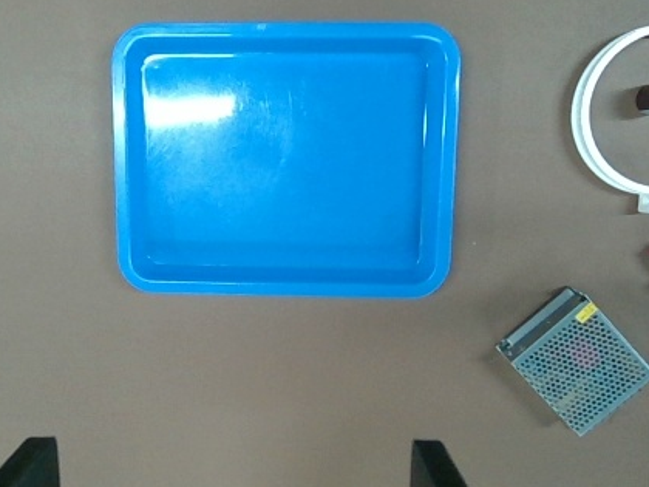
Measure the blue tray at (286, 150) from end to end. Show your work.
Physical size ≈ 33.2 cm
Endpoints: (115, 160), (455, 160)
Size in pixels = 455 - 115 = 340 px
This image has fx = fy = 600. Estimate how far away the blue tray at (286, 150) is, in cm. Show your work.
Depth = focal length * physical size / size in pixels = 600 * 33.2 / 340 = 58.6 cm
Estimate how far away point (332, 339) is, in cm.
63.9
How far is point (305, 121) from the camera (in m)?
0.603
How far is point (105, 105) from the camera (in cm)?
61.0
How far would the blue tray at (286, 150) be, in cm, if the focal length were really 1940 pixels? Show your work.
Depth = focal length * physical size / size in pixels = 1940 * 33.2 / 340 = 189.4 cm
